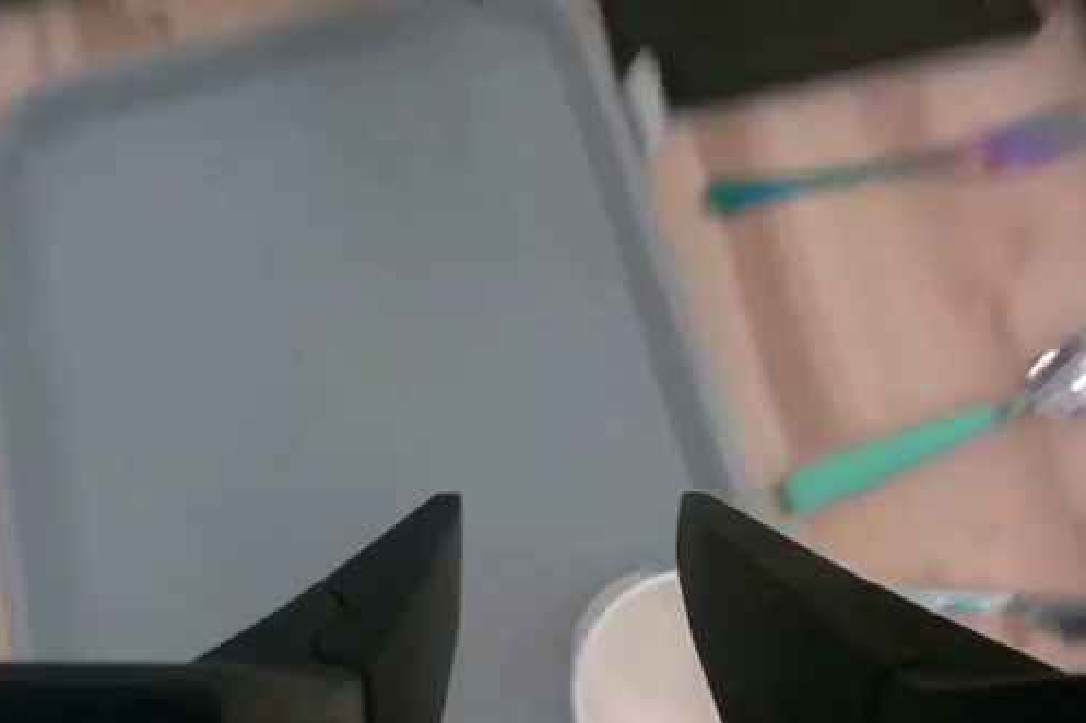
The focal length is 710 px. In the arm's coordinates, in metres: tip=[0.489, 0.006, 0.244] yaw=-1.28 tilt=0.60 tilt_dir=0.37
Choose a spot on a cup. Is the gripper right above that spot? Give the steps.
Cup: at (643, 682)
Where the gripper would land: (549, 550)
Error right in the image: about 0.044 m
Error up in the image: about -0.061 m
Image right, in the arm's axes = (cos(yaw), sin(yaw)) = (cos(-1.28), sin(-1.28)) = (0.287, -0.958)
Image up, in the arm's axes = (-sin(yaw), cos(yaw)) = (0.958, 0.287)
Move = error right * image right + error up * image up = 0.044 * (0.287, -0.958) + (-0.061) * (0.958, 0.287) = (-0.046, -0.060) m
Goal = tip + move = (0.489, 0.006) + (-0.046, -0.060) = (0.443, -0.054) m
Length of the move = sqrt((-0.046)^2 + (-0.060)^2) = 0.076 m
Lined up (within 0.02 m)? 0.076 >= 0.02, so no
